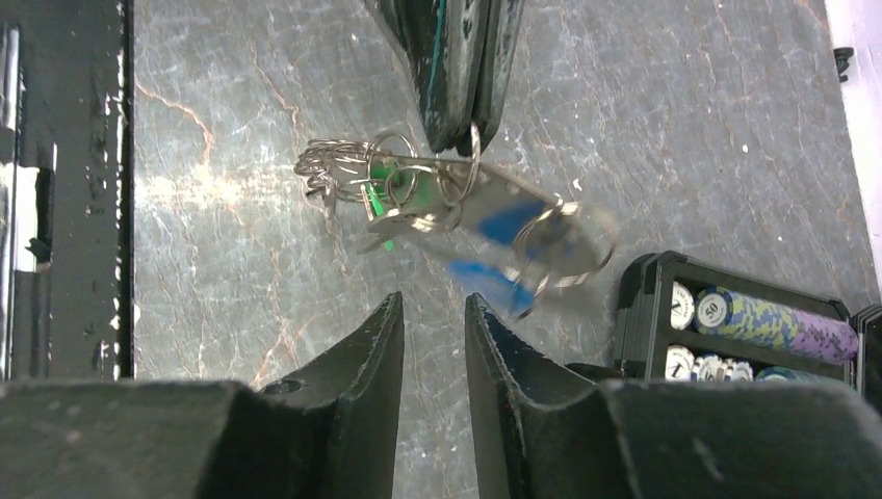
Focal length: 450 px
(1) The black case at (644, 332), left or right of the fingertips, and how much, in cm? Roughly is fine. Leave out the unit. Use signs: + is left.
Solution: -16
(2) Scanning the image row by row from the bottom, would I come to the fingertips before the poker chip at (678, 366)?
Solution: no
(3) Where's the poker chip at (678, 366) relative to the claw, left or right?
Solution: right
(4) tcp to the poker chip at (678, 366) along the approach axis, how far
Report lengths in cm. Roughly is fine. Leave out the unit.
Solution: 7
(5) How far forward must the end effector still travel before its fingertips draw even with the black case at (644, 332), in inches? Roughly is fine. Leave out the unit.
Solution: 3
